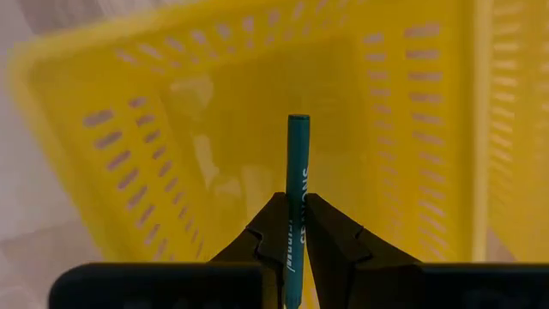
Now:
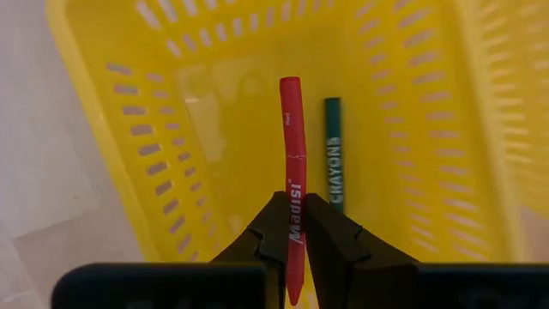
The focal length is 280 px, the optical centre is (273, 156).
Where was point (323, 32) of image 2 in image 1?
[328, 51]
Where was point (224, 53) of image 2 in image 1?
[217, 68]
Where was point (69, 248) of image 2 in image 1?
[56, 252]
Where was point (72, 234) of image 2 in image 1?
[58, 240]
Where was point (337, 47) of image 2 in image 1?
[341, 69]
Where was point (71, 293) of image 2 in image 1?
on the gripper
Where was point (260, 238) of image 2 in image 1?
on the gripper
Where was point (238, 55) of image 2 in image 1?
[233, 71]
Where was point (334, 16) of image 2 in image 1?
[342, 36]
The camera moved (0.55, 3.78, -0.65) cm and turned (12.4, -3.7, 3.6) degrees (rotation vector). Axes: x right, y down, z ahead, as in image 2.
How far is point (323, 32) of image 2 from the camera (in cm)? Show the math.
In image 1: (328, 51)
Lens distortion: small
Without the rotation = (328, 51) rotated by (-12.4, 3.7, -3.6) degrees = (339, 111)
Shift in y = 111 − 32 = 79 px
Pixels from centre = 111 − 156 = -45 px
Depth = (focal length × move down − pixels from centre × move ahead) / shift = (280 × 3.78 − (-45) × (-0.65)) / 79 = (1058.4 − 29.25) / 79 = 1029.15 / 79 = 13.0 cm
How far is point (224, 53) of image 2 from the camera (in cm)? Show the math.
In image 1: (217, 68)
Lens distortion: small
Without the rotation = (217, 68) rotated by (-12.4, 3.7, -3.6) degrees = (234, 135)
Shift in y = 135 − 53 = 82 px
Pixels from centre = 135 − 156 = -21 px
Depth = (focal length × move down − pixels from centre × move ahead) / shift = (280 × 3.78 − (-21) × (-0.65)) / 82 = (1058.4 − 13.65) / 82 = 1044.75 / 82 = 12.7 cm
